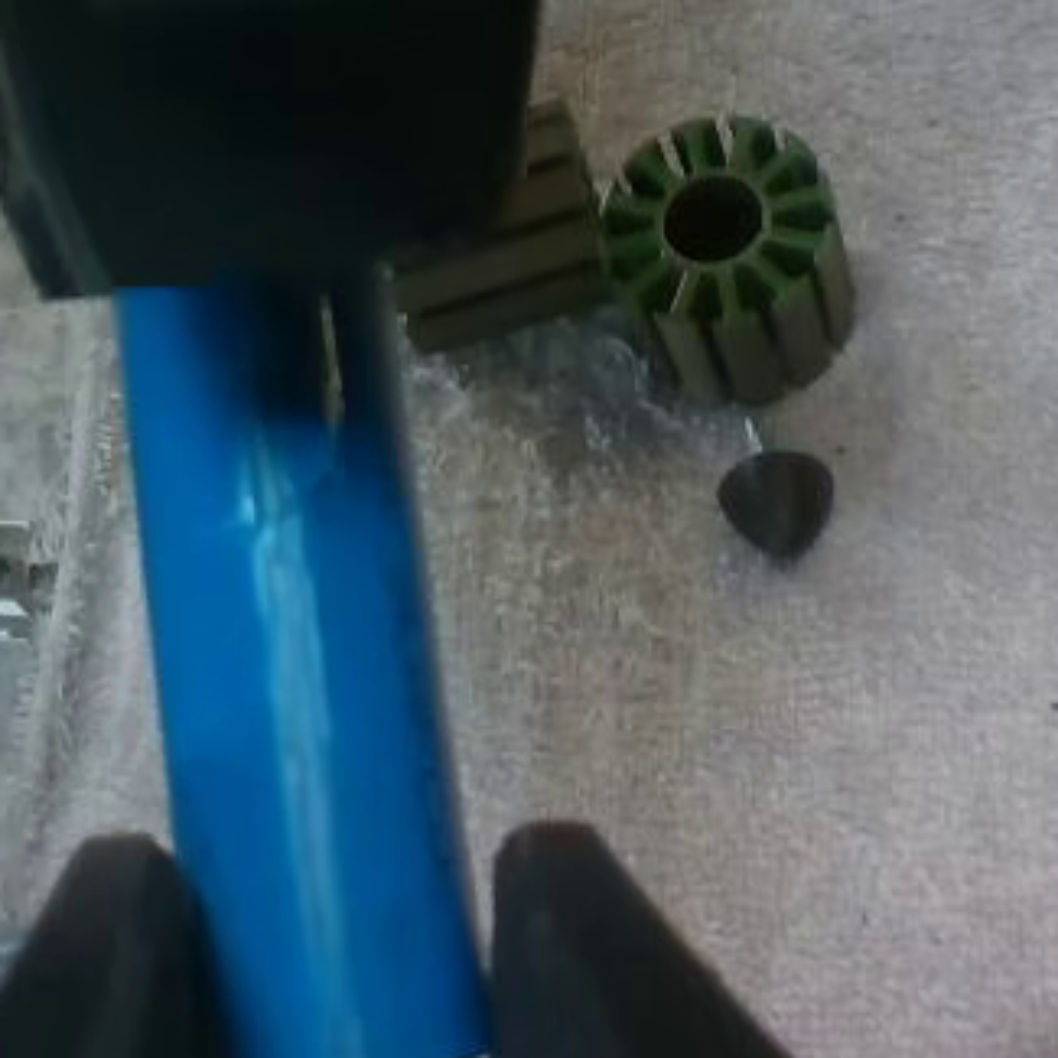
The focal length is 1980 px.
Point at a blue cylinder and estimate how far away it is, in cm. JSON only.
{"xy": [284, 568], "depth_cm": 10.2}
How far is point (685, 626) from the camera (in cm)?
36.0
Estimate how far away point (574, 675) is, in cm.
36.4
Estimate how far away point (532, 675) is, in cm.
36.7
